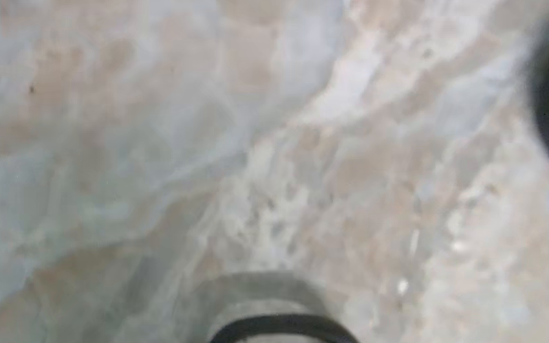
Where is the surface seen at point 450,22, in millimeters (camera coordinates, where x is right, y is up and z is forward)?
(31, 26, 105)

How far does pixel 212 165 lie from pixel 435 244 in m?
0.05

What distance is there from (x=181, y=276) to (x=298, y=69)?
4.5cm

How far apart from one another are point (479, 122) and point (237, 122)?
4.6cm

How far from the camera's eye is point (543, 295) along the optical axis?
0.11 m

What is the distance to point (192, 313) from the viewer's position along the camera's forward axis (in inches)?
3.62

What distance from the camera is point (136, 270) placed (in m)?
0.09

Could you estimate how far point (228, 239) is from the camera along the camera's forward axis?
0.309 feet

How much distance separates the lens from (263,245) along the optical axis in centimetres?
9.6

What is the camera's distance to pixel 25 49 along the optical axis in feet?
0.28

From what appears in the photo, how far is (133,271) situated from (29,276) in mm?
22

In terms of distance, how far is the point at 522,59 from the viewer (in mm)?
107

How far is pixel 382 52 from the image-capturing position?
10.2 centimetres

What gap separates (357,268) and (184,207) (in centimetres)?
3.6

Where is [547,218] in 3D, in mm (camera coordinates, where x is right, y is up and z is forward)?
(50, -9, 108)

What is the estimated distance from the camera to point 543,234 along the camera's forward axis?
10.7cm

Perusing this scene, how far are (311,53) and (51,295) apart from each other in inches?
2.74

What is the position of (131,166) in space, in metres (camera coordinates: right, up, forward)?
(-0.029, 0.001, 0.090)
